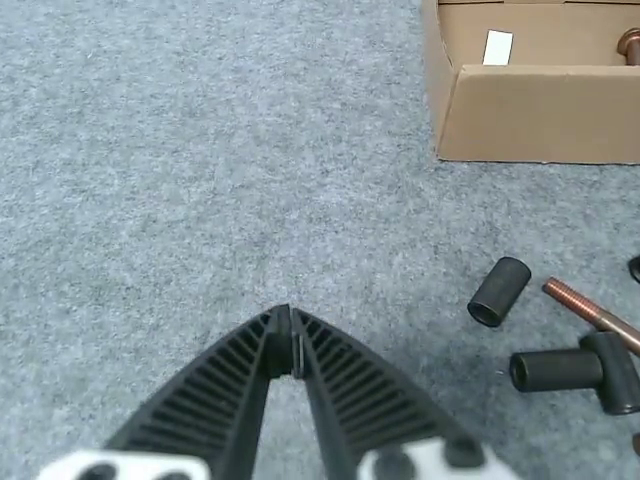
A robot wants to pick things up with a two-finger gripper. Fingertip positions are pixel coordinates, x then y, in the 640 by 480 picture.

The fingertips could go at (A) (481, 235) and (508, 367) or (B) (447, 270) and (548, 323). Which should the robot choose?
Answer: B

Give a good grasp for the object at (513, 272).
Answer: [[461, 273], [534, 317]]

